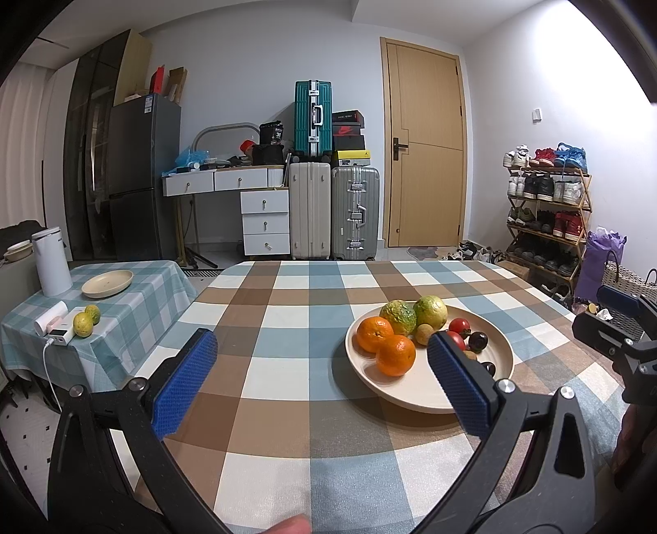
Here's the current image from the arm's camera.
Which is more close to camera, the point at (385, 201) or the point at (158, 138)? -> The point at (158, 138).
Is the point at (274, 309) nearer the camera than the point at (174, 380) is? (yes/no) -> No.
depth from camera for the point at (188, 128)
In meters, please. -> Approximately 1.96 m.
Looking at this photo, what's the depth of the point at (364, 113) (meters)? -> Approximately 2.24 m.
From where this photo was taken, how far away is the point at (245, 394) (meters)? -> Approximately 0.24 m.
